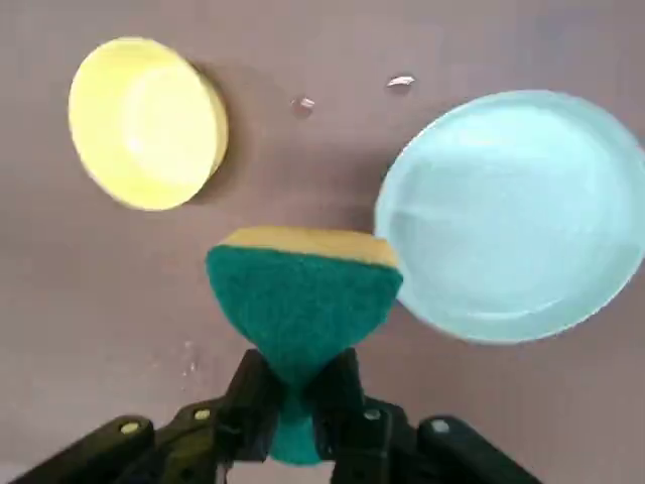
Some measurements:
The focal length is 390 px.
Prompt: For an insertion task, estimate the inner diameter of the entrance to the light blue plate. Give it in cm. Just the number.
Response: 17

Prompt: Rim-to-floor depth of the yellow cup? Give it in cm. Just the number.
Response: 4

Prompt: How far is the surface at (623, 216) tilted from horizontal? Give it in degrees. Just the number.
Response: 29

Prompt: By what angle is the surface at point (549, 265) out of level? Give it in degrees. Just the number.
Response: 4

